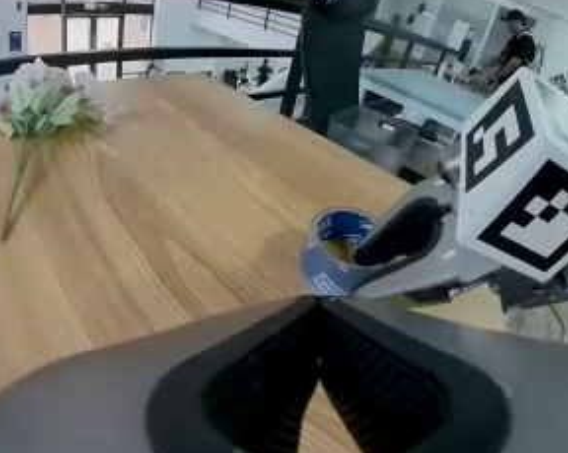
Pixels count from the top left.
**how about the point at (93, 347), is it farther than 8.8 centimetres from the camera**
Yes

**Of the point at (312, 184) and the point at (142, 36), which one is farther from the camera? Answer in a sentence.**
From the camera's viewpoint, the farther of the point at (142, 36) and the point at (312, 184) is the point at (142, 36).

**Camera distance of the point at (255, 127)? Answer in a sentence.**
Relative to the camera, the point at (255, 127) sits at a depth of 54 centimetres.

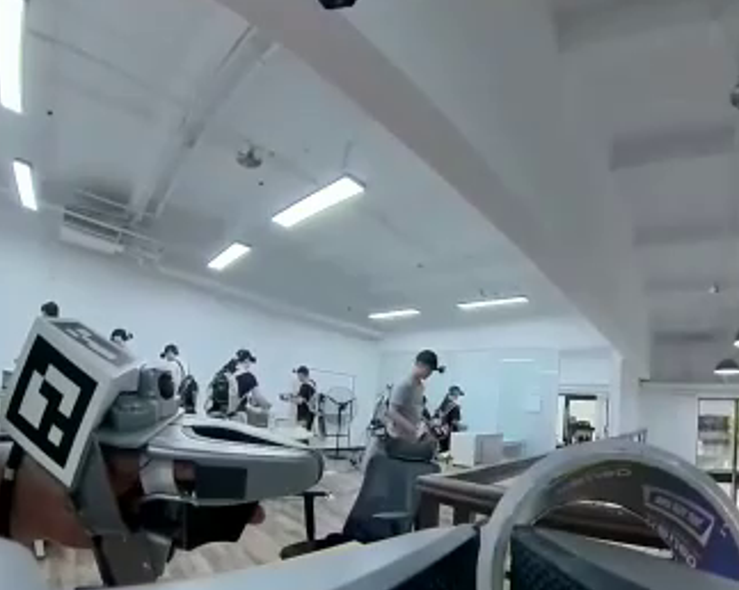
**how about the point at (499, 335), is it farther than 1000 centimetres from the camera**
No

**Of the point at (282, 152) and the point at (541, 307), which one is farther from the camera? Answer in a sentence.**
From the camera's viewpoint, the farther of the point at (541, 307) and the point at (282, 152) is the point at (541, 307).

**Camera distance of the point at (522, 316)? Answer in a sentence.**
Relative to the camera, the point at (522, 316) sits at a depth of 559 centimetres.

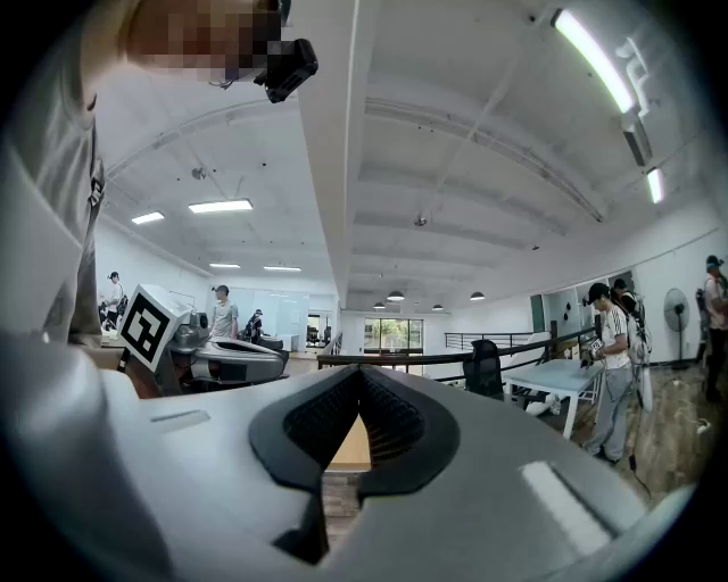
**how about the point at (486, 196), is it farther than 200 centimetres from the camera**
Yes

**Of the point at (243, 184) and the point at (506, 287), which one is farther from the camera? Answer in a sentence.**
From the camera's viewpoint, the farther of the point at (506, 287) and the point at (243, 184) is the point at (506, 287).

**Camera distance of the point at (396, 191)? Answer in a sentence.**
Relative to the camera, the point at (396, 191) sits at a depth of 298 centimetres.

